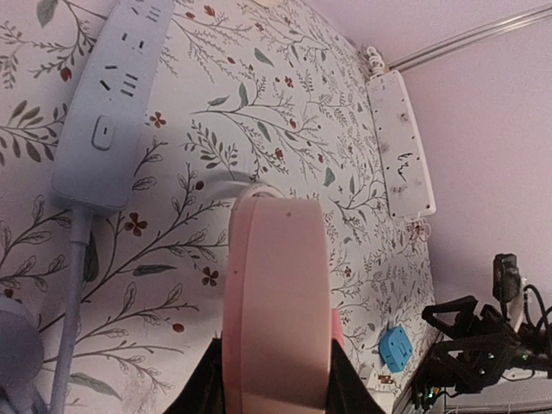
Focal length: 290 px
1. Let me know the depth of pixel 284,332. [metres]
0.067 m.
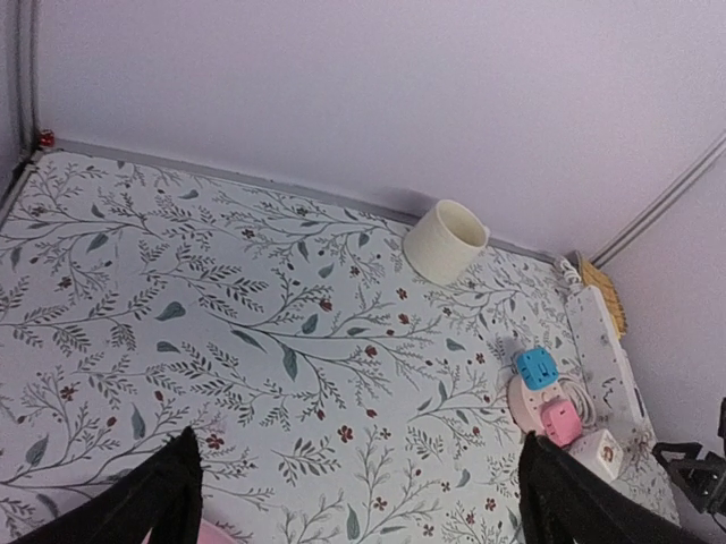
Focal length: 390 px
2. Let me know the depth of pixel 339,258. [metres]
0.500 m.
